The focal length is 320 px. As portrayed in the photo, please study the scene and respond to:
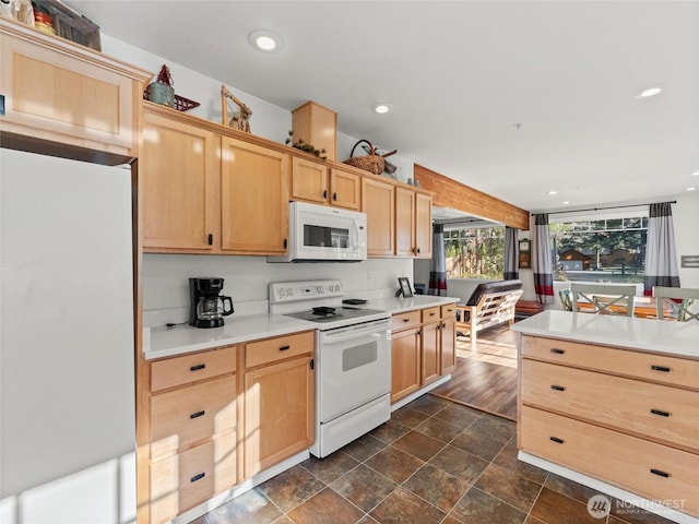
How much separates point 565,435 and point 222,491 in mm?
1986

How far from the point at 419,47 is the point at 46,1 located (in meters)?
1.78

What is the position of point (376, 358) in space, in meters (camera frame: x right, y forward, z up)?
(0.21, 2.47, -0.76)

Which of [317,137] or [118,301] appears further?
[317,137]

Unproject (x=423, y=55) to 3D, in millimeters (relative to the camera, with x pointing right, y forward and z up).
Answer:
(448, 1922, 1258)

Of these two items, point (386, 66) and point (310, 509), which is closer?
point (310, 509)

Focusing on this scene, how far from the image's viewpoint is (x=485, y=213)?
5691 millimetres

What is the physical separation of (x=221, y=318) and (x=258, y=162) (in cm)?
106

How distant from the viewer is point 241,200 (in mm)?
2072

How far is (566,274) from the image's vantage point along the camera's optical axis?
729 centimetres

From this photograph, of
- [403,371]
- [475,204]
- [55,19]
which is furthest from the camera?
[475,204]

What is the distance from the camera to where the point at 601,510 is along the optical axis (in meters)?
1.68

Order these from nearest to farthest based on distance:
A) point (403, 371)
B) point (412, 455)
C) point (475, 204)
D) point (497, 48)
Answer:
1. point (497, 48)
2. point (412, 455)
3. point (403, 371)
4. point (475, 204)

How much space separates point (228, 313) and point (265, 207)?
2.48 feet

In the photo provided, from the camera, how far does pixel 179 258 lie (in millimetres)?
2062

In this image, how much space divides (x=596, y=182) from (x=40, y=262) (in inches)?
250

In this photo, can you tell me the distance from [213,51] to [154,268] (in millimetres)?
1374

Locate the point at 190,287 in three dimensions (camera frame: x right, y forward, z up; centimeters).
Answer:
(-105, 208, -17)

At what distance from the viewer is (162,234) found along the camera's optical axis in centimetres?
174

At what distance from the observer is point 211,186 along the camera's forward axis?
75.7 inches

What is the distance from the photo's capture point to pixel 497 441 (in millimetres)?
2354

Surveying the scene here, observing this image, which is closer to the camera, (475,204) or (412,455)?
(412,455)

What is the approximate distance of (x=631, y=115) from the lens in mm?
2654
